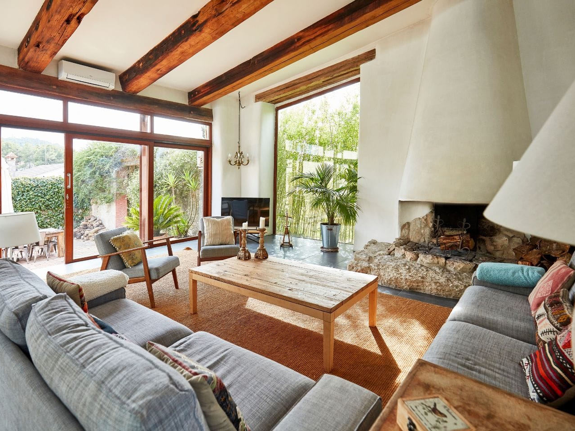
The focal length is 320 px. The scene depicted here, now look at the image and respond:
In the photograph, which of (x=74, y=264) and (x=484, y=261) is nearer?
(x=484, y=261)

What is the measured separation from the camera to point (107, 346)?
2.82ft

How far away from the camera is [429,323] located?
2817 mm

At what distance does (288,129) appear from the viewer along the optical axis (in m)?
6.88

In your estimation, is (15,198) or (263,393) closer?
(263,393)

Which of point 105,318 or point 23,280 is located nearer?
point 23,280

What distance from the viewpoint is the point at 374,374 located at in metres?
2.09

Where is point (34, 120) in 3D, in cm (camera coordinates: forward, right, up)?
(422, -334, 126)

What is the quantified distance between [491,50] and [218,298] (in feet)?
13.0

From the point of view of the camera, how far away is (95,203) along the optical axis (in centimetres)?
495

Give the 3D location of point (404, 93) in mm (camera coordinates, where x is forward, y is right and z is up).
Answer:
(4662, 1685, 1770)

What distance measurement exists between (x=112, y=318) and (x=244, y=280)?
993 millimetres

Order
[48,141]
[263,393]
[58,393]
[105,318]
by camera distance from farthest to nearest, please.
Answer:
[48,141] > [105,318] > [263,393] > [58,393]

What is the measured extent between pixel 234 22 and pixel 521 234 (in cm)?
408

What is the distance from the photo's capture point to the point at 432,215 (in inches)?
170

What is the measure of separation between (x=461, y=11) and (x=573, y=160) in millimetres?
4216

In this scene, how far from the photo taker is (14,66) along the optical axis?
159 inches

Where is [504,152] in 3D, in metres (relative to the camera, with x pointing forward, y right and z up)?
(3.43, 2.30, 0.67)

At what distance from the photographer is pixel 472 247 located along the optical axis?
13.5 feet

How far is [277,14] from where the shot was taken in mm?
3720

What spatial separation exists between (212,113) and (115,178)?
7.95ft

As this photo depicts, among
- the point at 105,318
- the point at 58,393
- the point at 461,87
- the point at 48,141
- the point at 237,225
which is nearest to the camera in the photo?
the point at 58,393

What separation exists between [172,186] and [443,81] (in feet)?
15.5
